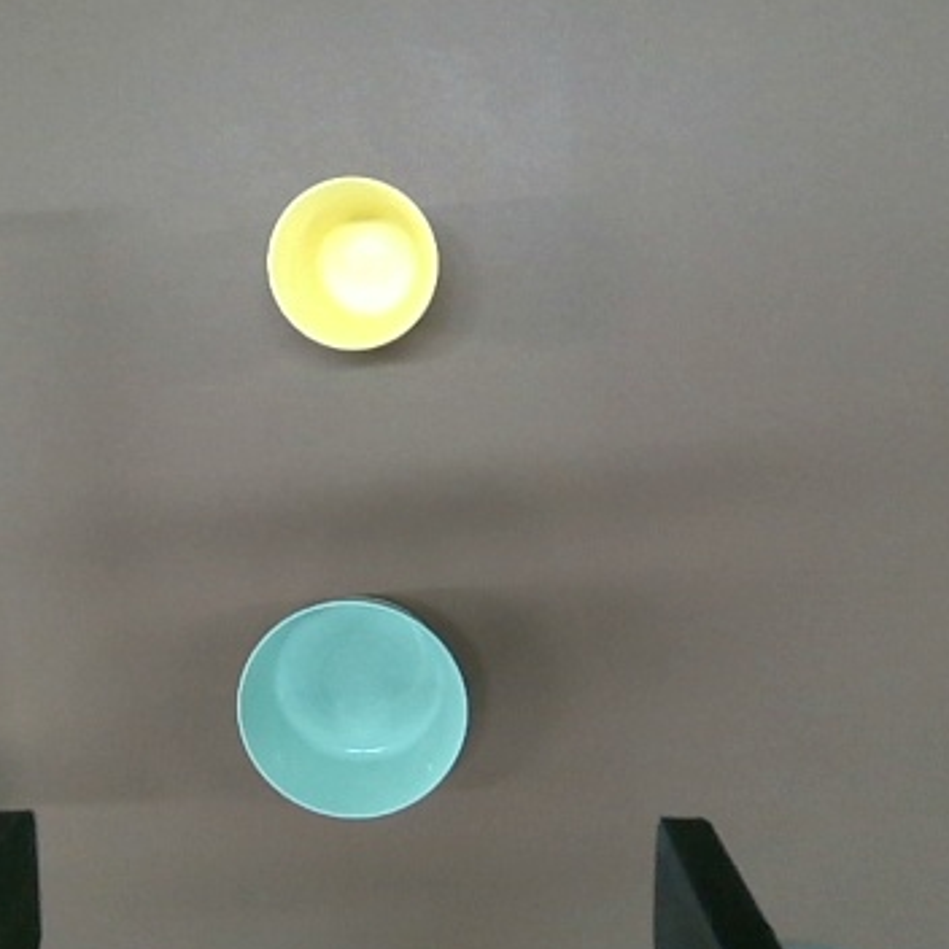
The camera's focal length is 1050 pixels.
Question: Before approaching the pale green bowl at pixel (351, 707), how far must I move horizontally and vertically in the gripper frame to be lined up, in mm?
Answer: left 29 millimetres and down 130 millimetres

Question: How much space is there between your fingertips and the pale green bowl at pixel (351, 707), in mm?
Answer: 446 millimetres

